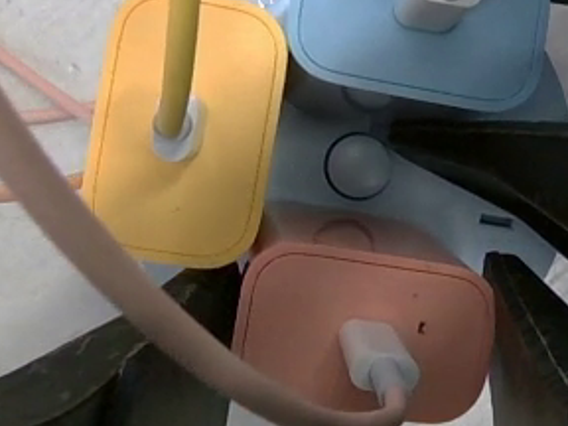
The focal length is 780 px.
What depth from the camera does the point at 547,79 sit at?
16.1 centimetres

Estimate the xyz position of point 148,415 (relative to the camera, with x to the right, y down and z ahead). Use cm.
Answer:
(-1.6, 2.4, 9.7)

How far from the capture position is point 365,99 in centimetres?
14.9

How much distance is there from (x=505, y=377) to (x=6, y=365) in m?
0.130

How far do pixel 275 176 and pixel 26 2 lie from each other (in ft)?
0.250

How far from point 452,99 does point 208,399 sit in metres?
0.061

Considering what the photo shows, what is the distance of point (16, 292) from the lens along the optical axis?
0.636 feet

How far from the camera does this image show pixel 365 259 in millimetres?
123

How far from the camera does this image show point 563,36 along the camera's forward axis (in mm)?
194

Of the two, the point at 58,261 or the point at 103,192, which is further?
the point at 58,261

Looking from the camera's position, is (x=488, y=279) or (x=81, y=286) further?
(x=81, y=286)

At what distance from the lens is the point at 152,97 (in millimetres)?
120

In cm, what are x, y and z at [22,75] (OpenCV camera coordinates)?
(-6.0, -3.2, 18.8)

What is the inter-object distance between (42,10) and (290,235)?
98 mm

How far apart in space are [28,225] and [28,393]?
113mm

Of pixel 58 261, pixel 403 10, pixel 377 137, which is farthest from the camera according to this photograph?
pixel 58 261

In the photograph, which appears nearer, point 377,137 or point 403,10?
point 403,10

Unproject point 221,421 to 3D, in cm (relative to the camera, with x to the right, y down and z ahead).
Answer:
(-1.0, 3.5, 13.4)

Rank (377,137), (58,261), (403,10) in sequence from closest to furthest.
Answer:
(403,10), (377,137), (58,261)

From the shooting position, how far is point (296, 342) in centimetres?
12.4

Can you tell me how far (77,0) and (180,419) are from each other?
0.382ft

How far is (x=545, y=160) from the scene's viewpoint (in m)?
0.111

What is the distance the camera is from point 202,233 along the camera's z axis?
0.398 ft
